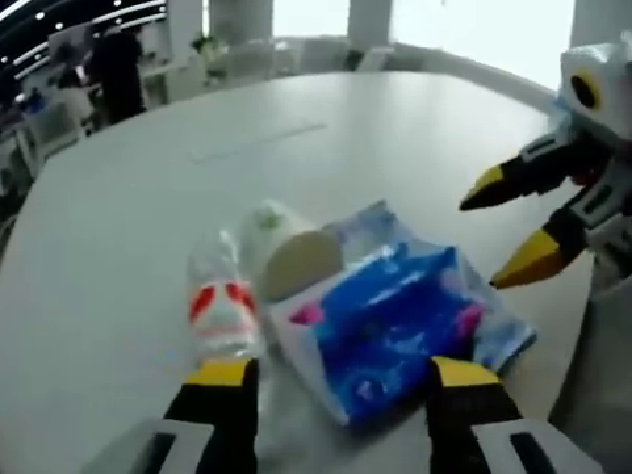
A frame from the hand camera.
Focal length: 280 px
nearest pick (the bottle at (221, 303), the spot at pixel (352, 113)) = the bottle at (221, 303)
